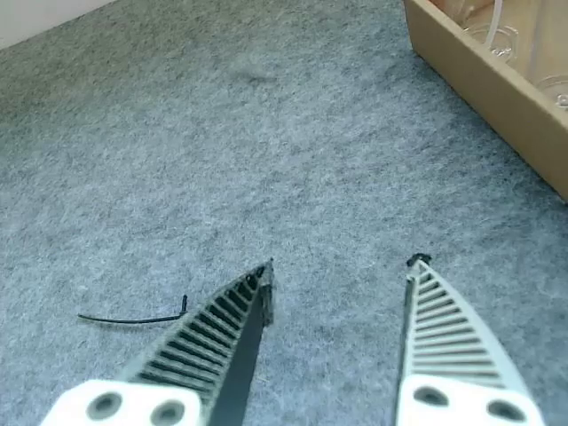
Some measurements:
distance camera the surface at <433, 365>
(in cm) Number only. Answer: 8.5
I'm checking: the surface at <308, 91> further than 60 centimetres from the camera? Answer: No
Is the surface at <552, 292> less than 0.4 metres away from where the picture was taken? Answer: Yes
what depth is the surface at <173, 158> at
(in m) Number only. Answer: 0.277
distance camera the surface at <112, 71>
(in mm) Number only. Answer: 358
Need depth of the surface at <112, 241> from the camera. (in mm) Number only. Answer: 261
